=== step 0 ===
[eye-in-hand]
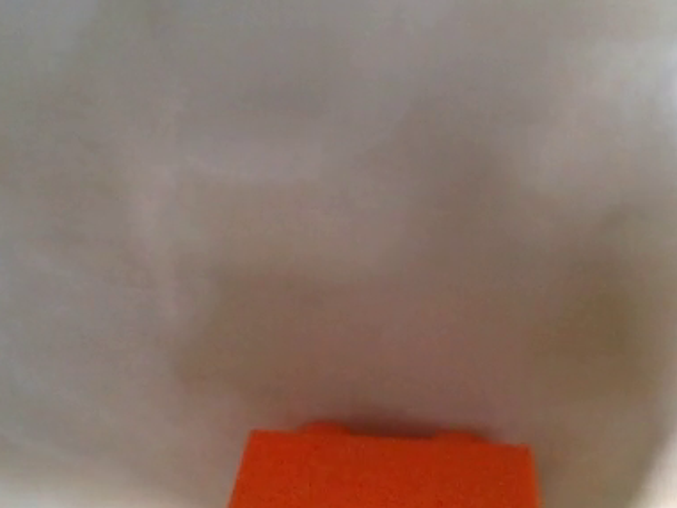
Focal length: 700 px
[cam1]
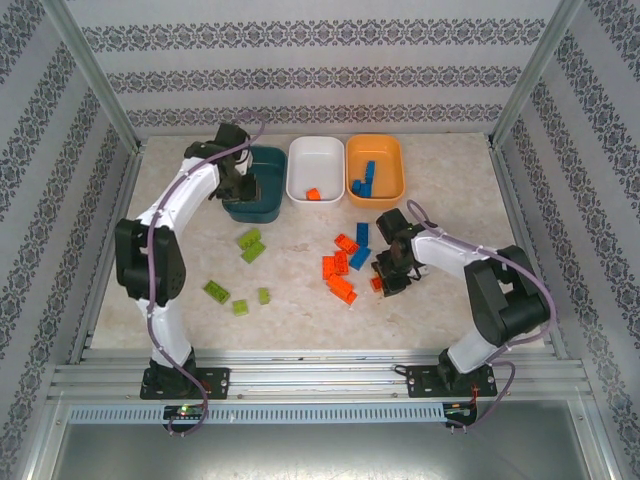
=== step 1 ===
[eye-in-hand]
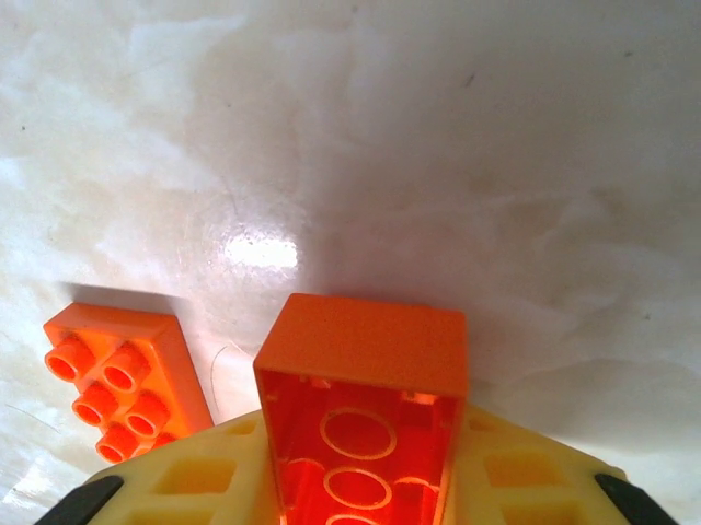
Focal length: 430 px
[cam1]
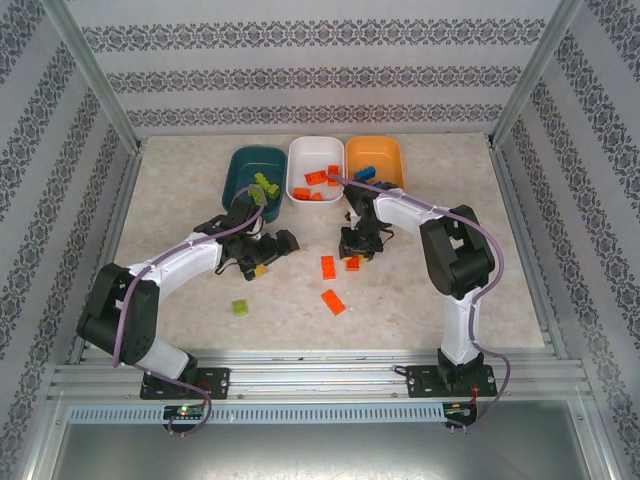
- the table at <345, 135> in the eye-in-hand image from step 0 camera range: 6.3 cm.
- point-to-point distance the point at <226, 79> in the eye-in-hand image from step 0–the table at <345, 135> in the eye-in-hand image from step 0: 1.1 cm.
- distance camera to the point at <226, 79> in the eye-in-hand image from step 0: 6.2 cm.
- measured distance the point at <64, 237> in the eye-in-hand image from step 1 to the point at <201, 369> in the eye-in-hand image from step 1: 4.4 cm.
